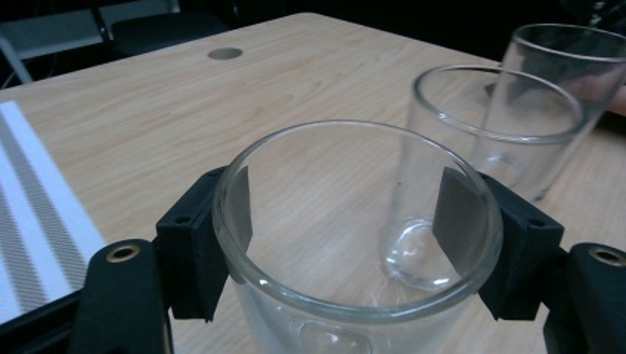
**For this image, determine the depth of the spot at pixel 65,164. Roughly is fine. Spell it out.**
Twenty-seven centimetres

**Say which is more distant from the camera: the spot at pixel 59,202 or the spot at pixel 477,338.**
The spot at pixel 59,202

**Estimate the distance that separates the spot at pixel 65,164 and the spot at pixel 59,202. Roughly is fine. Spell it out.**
Five centimetres

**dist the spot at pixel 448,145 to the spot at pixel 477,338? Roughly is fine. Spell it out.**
Twelve centimetres

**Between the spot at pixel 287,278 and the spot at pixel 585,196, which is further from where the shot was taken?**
The spot at pixel 585,196

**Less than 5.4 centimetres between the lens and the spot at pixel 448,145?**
No

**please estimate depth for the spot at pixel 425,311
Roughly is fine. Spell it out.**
Six centimetres

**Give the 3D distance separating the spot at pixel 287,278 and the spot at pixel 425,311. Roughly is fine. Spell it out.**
Nine centimetres

